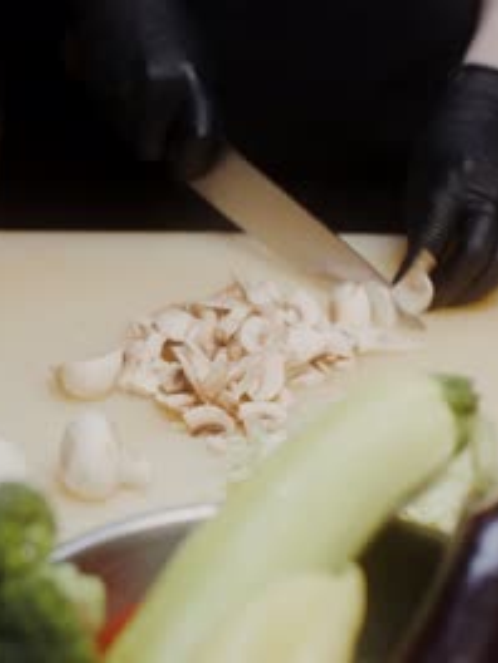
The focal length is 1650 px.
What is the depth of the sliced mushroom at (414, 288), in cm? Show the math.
Endpoints: (435, 260), (399, 308)
Actual span ≈ 5.0 cm
Apparent span = √((435 − 399)² + (308 − 260)²) = 60 px
Depth = focal length × actual span / apparent span = 1650 × 5.0 / 60 = 137.5 cm
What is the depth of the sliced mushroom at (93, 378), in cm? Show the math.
Endpoints: (56, 382), (123, 365)
Actual span ≈ 5.2 cm
Apparent span = √((123 − 56)² + (382 − 365)²) = 69 px
Depth = focal length × actual span / apparent span = 1650 × 5.2 / 69 = 124.3 cm
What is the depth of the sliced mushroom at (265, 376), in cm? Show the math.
Endpoints: (265, 352), (265, 401)
Actual span ≈ 3.7 cm
Apparent span = 401 − 352 = 49 px
Depth = focal length × actual span / apparent span = 1650 × 3.7 / 49 = 124.6 cm
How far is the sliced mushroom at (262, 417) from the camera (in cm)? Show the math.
Endpoints: (238, 419), (287, 408)
Actual span ≈ 3.7 cm
Apparent span = √((287 − 238)² + (419 − 408)²) = 50 px
Depth = focal length × actual span / apparent span = 1650 × 3.7 / 50 = 122.1 cm
